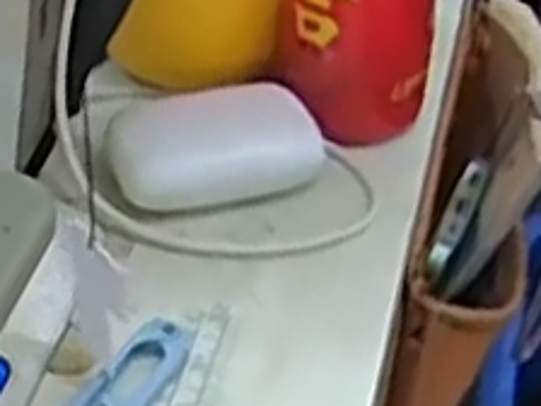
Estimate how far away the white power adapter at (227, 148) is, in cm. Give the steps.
Edge pixels: (105, 164), (320, 133)
Actual size ≈ 8.6 cm
Size in pixels = √((320 - 105)² + (164 - 133)²) = 217 px
Focal length ≈ 1440 px
Depth = focal length × actual size / size in pixels = 1440 × 8.6 / 217 = 57.1 cm
